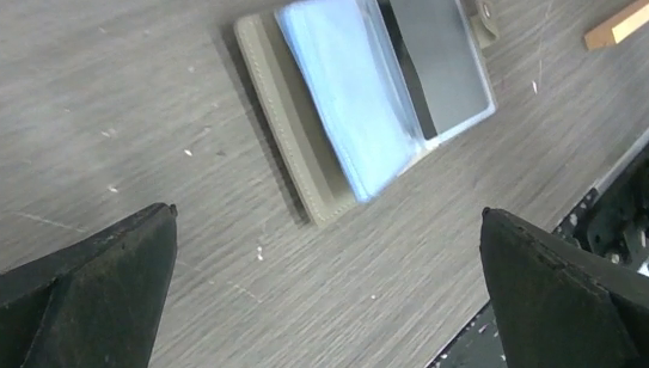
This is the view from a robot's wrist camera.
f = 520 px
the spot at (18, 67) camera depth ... 8 in.
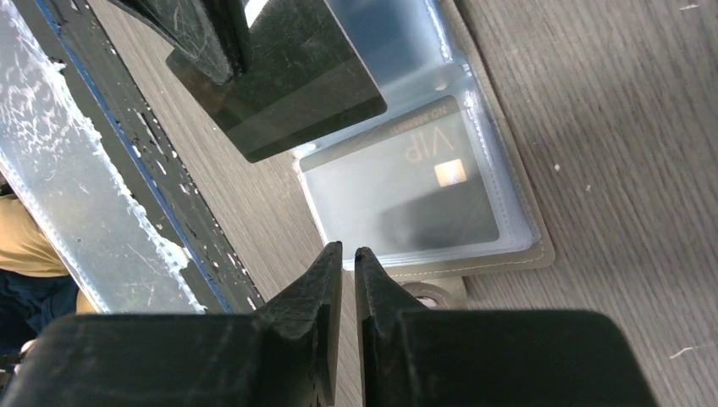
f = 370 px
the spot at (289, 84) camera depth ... 5 in.
